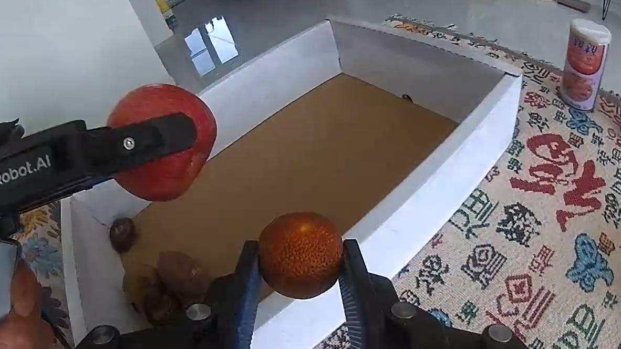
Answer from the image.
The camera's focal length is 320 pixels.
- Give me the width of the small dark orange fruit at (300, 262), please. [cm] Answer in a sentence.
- The real-world width of the small dark orange fruit at (300, 262) is close to 3 cm.
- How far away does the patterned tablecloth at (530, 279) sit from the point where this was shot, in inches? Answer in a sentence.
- From the viewpoint of this photo, the patterned tablecloth at (530, 279) is 9 in away.
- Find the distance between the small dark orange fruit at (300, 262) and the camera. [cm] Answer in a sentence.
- The small dark orange fruit at (300, 262) sits 11 cm from the camera.
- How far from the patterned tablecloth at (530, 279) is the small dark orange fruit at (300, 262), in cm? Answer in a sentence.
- The small dark orange fruit at (300, 262) and the patterned tablecloth at (530, 279) sit about 24 cm from each other.
